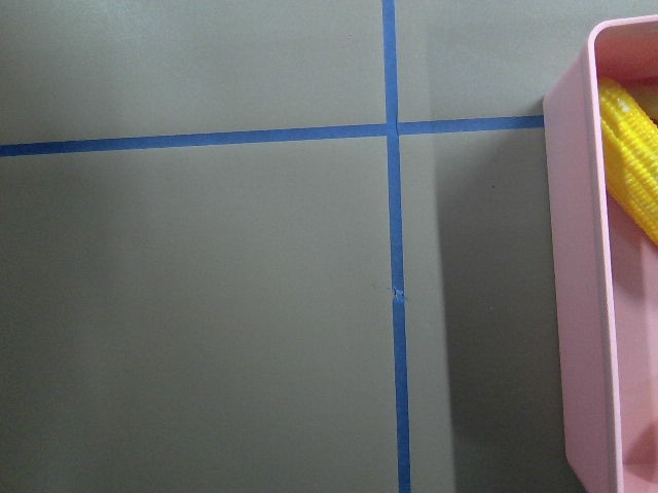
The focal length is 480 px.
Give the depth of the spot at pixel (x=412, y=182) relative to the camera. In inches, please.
Around 15.3 inches.
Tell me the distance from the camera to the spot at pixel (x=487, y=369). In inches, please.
Around 15.1 inches.
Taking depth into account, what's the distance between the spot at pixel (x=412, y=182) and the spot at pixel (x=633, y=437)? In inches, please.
Around 10.5 inches.
